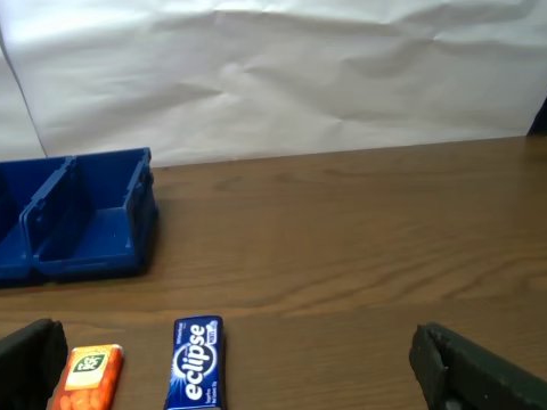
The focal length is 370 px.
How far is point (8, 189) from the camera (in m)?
0.473
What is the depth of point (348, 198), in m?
0.485
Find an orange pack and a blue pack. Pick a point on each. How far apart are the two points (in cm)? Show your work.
Orange pack: pixel (88, 382), depth ≈ 26.0 cm
Blue pack: pixel (196, 366), depth ≈ 25.7 cm
Gap in the image plane ≈ 7.7 cm
Depth gap = 26.0 - 25.7 = 0.3 cm
Total distance = sqrt(gap in the image plane^2 + depth gap^2) = sqrt(7.7^2 + 0.3^2) = 7.7 cm
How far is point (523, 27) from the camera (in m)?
0.535
